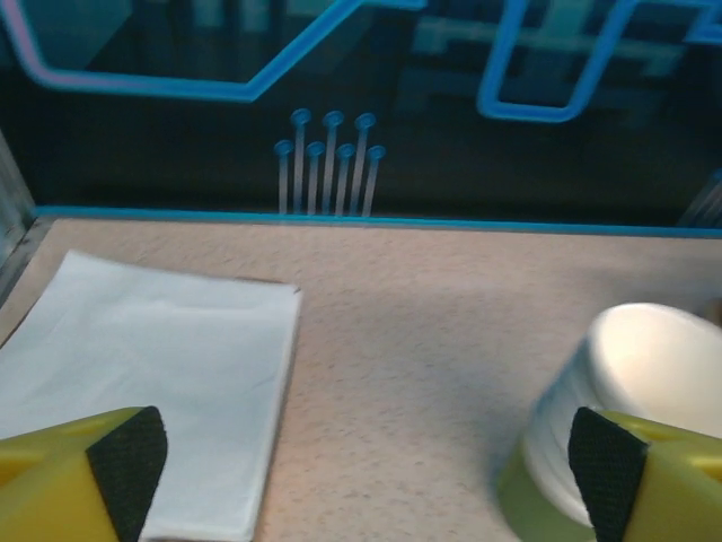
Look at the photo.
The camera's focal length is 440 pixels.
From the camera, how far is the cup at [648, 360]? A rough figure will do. It's about 25 cm away.
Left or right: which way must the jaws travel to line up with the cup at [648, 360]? right
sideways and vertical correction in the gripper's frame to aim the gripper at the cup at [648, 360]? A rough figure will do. The gripper should go 16 cm to the right and 8 cm down.
